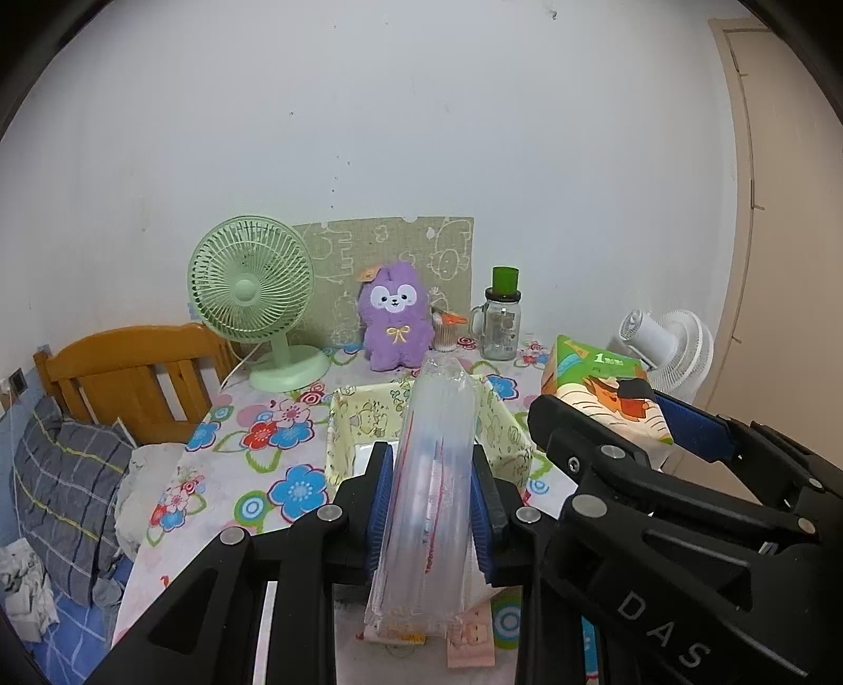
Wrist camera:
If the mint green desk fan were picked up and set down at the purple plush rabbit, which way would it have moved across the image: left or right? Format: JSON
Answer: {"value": "right"}
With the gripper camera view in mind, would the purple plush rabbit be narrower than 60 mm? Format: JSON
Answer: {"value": false}
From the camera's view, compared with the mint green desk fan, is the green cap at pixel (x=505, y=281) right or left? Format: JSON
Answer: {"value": "right"}
